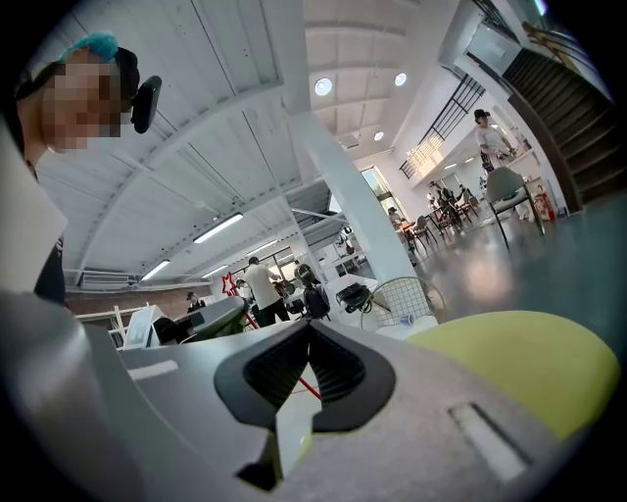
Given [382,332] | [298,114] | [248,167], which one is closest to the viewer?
[382,332]

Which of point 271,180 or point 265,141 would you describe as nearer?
point 265,141

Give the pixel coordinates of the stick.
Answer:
[312,385]

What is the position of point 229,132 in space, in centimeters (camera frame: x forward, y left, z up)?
(137.5, 94.8, 136.9)

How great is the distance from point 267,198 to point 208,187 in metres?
1.18

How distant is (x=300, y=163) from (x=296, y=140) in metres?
0.50

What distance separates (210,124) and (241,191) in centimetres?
151.5

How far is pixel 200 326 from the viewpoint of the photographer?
14.0 cm

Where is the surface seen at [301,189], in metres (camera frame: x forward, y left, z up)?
(1.482, 0.087, 0.607)

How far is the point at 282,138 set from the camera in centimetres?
181.8

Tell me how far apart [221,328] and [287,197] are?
1507mm

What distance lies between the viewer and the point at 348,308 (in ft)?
4.08

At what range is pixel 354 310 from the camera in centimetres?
120.4

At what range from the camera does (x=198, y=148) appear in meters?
1.34

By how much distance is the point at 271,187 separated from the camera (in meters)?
2.81

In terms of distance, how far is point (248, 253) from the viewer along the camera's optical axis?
4228 mm

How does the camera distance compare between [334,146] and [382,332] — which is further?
[334,146]

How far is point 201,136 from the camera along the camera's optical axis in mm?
1224
